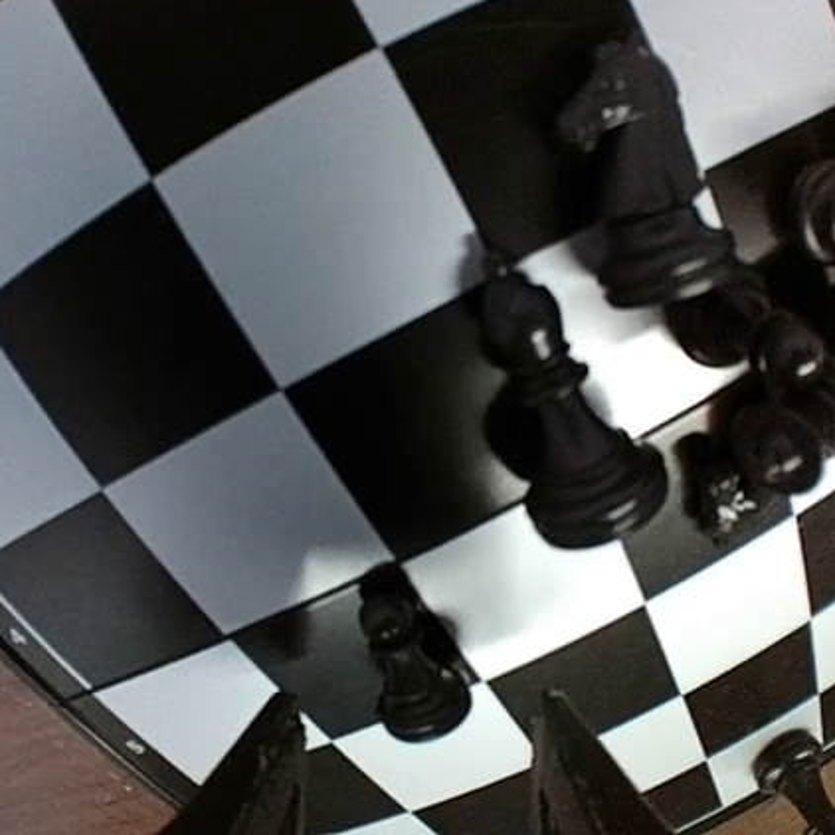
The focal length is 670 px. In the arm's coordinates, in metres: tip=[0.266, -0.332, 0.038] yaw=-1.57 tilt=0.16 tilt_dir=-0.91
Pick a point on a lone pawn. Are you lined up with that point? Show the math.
Lone pawn: pixel (414, 663)
Spot straight below the gripper: (416, 702)
Gap right in the picture ≈ 0.000 m
Gap up in the picture ≈ 0.008 m
Picture right, in the arm's axes = (cos(yaw), sin(yaw)) = (cos(-1.57), sin(-1.57)) = (0.001, -1.000)
Picture up, in the arm's axes = (-sin(yaw), cos(yaw)) = (1.000, 0.001)
Move = gap right · picture right + gap up · picture up = 0.000 · (0.001, -1.000) + 0.008 · (1.000, 0.001) = (0.008, 0.000) m
New position = tip + move = (0.266, -0.332) + (0.008, 0.000) = (0.274, -0.332) m
Length of the move = √(0.008² + 0.000²) = 0.008 m
Lined up (within 0.02 m)? 0.008 < 0.02, so yes
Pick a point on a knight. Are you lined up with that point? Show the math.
Knight: pixel (644, 183)
Spot straight below the gripper: (416, 702)
Gap right in the picture ≈ 0.025 m
Gap up in the picture ≈ 0.079 m
Picture right, in the arm's axes = (cos(yaw), sin(yaw)) = (cos(-1.57), sin(-1.57)) = (0.001, -1.000)
Picture up, in the arm's axes = (-sin(yaw), cos(yaw)) = (1.000, 0.001)
Move = gap right · picture right + gap up · picture up = 0.025 · (0.001, -1.000) + 0.079 · (1.000, 0.001) = (0.079, -0.025) m
New position = tip + move = (0.266, -0.332) + (0.079, -0.025) = (0.345, -0.357) m
Length of the move = √(0.079² + (-0.025)²) = 0.083 m
Lined up (within 0.02 m)? 0.083 ≥ 0.02, so no
